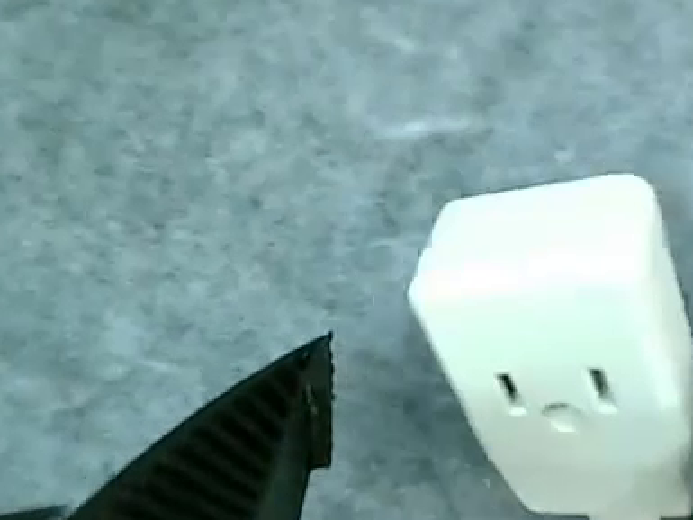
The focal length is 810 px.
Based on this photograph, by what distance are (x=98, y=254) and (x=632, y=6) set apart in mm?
89

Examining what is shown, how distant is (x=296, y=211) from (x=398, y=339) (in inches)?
1.06

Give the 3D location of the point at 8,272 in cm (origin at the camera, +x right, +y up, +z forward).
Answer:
(-5.5, -0.2, 13.5)

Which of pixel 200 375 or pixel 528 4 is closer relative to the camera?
pixel 528 4

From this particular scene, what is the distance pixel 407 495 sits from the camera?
14.4cm

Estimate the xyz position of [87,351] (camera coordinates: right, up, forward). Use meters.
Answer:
(-0.044, -0.015, 0.139)

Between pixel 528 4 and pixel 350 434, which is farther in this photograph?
pixel 350 434

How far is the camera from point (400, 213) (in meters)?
0.12

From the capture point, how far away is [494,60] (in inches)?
4.51

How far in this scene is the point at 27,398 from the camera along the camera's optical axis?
0.471ft

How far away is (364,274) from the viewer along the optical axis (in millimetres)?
129

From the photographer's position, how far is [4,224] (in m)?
0.13

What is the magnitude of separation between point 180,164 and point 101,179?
0.042 feet

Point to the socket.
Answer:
(564, 346)

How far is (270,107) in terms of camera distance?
0.395 feet

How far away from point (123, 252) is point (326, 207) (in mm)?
34

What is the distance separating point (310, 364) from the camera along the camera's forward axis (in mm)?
118
